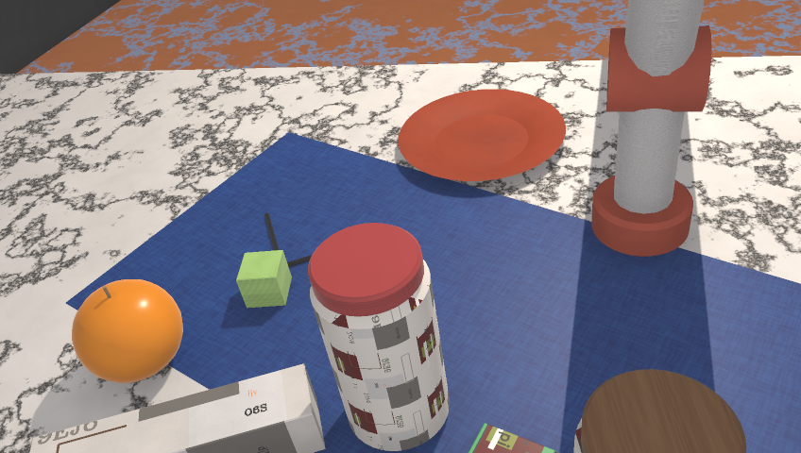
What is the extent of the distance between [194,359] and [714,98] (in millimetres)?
573

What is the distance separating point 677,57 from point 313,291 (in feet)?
0.923

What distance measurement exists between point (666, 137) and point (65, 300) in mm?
523

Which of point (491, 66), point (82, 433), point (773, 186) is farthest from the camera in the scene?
point (491, 66)

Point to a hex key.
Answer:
[276,244]

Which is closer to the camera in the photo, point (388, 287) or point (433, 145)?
point (388, 287)

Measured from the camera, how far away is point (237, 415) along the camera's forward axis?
45.7 centimetres

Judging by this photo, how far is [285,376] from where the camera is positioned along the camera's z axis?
476 mm

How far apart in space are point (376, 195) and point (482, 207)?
10.6 centimetres

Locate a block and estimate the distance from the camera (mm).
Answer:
[264, 278], 567 mm

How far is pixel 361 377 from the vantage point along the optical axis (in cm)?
41.4

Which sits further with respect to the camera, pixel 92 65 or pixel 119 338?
pixel 92 65

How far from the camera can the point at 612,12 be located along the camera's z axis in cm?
252.3

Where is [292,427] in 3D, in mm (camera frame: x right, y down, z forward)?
(-69, 130, 454)

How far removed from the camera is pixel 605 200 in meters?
0.579

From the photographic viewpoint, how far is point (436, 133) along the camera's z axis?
2.451ft

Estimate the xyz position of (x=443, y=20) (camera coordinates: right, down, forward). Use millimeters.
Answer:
(163, -780, 2670)

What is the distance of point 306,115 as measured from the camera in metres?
0.824

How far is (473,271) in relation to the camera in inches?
23.12
